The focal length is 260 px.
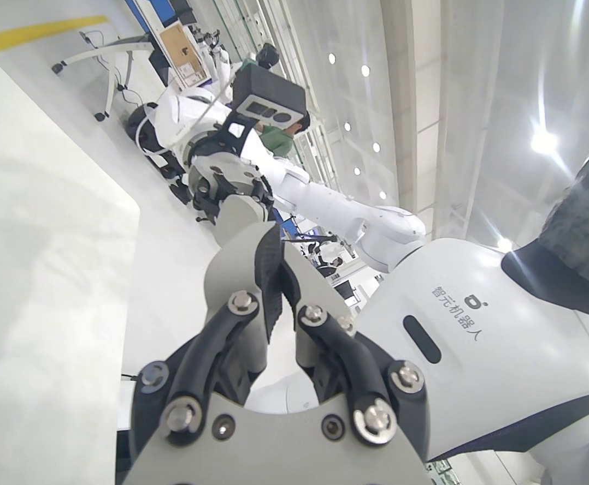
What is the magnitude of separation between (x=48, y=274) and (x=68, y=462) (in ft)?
0.736

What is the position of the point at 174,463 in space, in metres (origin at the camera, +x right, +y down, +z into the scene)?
(-0.025, 0.046, 0.050)

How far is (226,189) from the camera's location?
0.774ft

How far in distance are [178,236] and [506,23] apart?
4.162 meters

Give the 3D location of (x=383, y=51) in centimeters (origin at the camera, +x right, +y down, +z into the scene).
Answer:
(153.9, -330.5, 448.3)

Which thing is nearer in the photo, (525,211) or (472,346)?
(472,346)

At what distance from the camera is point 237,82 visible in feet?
0.760

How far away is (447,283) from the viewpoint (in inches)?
14.73

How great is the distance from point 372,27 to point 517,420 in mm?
5581

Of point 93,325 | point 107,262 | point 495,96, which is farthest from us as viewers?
point 495,96

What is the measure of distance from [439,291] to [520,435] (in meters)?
0.190

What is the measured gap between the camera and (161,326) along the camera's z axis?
1503 millimetres

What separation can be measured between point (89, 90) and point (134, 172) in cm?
74.6

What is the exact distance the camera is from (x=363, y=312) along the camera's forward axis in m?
0.467

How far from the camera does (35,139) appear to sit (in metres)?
0.396

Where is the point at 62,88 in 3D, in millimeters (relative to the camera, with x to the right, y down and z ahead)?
(-1586, -1061, 1607)

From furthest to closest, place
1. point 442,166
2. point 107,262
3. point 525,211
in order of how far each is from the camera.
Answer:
point 442,166, point 525,211, point 107,262

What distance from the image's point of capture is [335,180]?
6.733 metres

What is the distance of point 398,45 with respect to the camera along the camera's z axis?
13.588 ft

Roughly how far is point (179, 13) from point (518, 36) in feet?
13.465

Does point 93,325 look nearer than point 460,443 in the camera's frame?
No

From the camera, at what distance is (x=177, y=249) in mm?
2131

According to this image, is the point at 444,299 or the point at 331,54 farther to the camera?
the point at 331,54
